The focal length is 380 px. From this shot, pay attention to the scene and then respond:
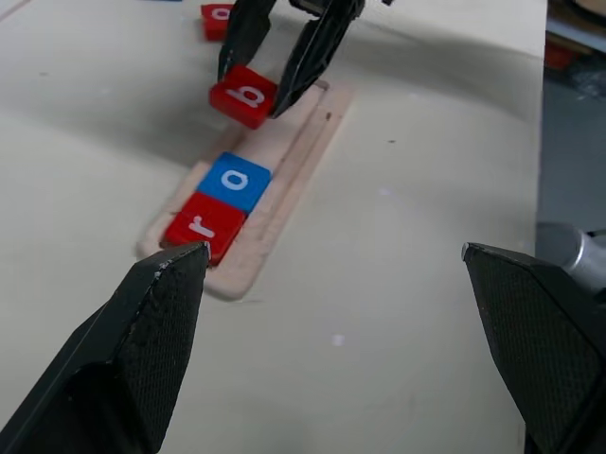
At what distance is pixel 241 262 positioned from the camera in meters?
0.186

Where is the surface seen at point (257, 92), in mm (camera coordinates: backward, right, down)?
(-199, -24, -73)

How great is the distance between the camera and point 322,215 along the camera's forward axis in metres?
0.208

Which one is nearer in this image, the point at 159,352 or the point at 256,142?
the point at 159,352

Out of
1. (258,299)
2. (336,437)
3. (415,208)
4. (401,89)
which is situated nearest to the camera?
(336,437)

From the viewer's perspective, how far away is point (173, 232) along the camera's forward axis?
0.602 feet

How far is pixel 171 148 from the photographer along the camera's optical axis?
0.694ft

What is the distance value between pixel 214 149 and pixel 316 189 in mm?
63

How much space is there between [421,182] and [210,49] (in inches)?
6.59

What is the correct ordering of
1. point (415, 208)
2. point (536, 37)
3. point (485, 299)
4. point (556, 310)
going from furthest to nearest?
point (536, 37), point (415, 208), point (485, 299), point (556, 310)

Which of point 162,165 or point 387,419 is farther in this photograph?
point 162,165

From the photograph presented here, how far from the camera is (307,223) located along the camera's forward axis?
20.4 cm

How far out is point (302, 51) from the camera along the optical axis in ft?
0.629

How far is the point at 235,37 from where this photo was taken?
20.8cm

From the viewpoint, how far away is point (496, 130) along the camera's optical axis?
26.5cm

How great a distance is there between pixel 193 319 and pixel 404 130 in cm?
20.5

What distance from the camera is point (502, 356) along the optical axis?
0.084 metres

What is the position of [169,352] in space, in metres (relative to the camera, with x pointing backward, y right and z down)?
(-0.075, -0.027, 0.025)

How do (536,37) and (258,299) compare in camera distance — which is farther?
(536,37)

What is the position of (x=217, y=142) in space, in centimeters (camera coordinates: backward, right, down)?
(-21.7, -5.0, -5.0)

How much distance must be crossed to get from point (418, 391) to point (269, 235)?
10.3cm

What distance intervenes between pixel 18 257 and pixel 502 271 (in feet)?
0.638
